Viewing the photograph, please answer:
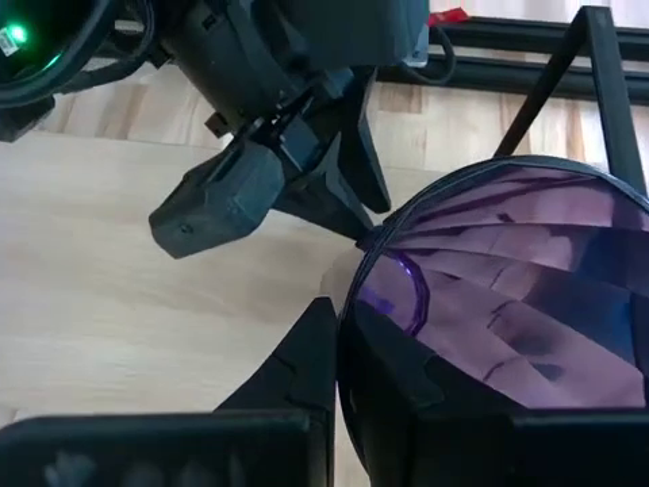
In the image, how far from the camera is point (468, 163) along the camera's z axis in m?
0.36

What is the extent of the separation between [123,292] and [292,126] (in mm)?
168

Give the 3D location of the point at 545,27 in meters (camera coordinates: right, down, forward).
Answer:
(0.201, -0.197, 0.405)

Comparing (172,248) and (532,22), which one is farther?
(532,22)

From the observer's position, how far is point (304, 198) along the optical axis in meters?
0.21

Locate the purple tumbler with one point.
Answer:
(526, 311)

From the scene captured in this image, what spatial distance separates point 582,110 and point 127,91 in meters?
0.41

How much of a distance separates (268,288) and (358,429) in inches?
7.42

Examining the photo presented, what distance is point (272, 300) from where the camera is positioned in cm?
27.2

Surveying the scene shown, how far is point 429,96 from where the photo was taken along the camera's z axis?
0.39m

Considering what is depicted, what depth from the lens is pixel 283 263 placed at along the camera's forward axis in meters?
0.28

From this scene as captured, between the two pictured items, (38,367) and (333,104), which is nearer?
(333,104)

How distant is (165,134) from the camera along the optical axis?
0.38m

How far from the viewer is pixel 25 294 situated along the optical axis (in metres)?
0.28

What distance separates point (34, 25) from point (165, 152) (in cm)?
19.6

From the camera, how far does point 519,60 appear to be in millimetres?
400

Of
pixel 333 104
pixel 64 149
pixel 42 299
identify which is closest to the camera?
pixel 333 104

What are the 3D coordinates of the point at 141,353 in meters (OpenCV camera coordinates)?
(-0.110, 0.066, 0.260)
